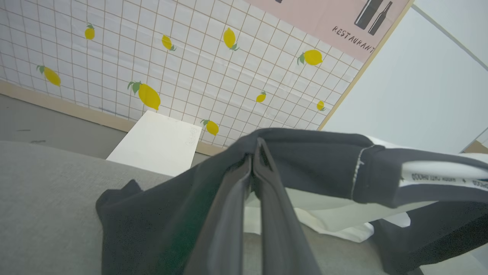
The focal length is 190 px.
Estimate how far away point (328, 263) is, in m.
0.251
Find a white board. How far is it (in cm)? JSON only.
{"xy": [156, 141], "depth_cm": 61.8}
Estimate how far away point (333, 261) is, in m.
0.258
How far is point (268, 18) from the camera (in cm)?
56.2
